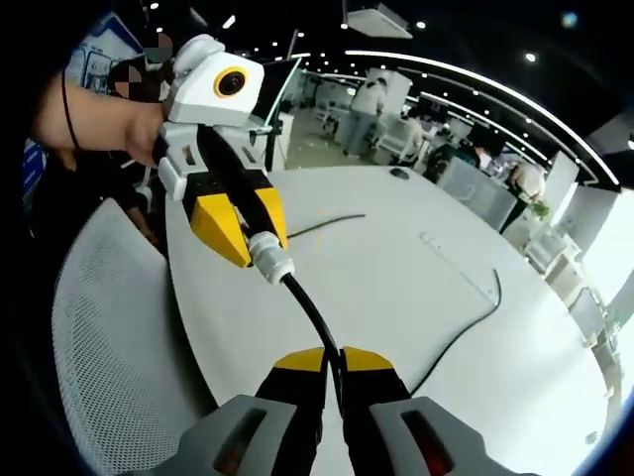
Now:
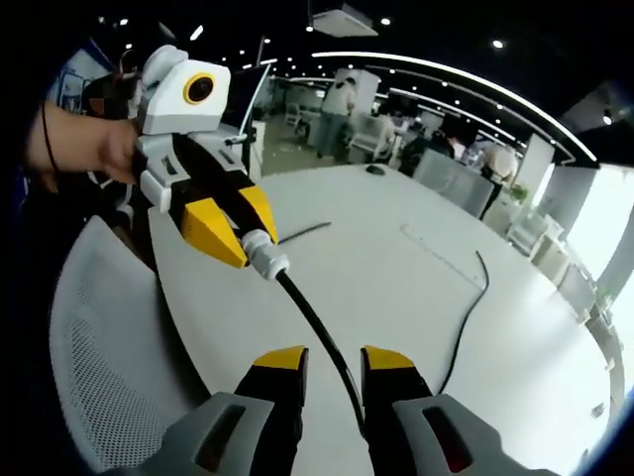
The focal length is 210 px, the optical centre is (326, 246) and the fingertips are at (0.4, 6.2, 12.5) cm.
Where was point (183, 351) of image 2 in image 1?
[186, 343]
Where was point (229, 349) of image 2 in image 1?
[233, 345]
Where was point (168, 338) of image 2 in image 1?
[173, 328]
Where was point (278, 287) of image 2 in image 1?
[284, 289]
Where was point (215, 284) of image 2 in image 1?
[224, 277]
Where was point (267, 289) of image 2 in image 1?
[276, 287]
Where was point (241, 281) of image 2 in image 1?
[250, 278]
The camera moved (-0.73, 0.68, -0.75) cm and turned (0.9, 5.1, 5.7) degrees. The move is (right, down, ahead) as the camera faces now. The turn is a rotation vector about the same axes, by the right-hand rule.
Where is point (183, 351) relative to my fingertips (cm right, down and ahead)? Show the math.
Same point in image 1: (186, 343)
Lens distortion: too large to triangulate
Depth ≈ 21.6 cm
Right of the camera ≈ -19.9 cm
Down from the camera ≈ 14.6 cm
Offset = (right, down, depth) - fingertips = (-19.9, 14.6, 21.6) - (0.4, 6.2, 12.5) = (-20.3, 8.4, 9.1) cm
Would the fingertips close on that exact spot? no
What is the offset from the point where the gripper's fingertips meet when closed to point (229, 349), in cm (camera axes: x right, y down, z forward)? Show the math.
Same point in image 1: (233, 345)
Lens distortion: too large to triangulate
Depth ≈ 23.1 cm
Right of the camera ≈ -12.8 cm
Down from the camera ≈ 13.5 cm
Offset = (right, down, depth) - fingertips = (-12.8, 13.5, 23.1) - (0.4, 6.2, 12.5) = (-13.2, 7.3, 10.6) cm
Would the fingertips close on that exact spot? no
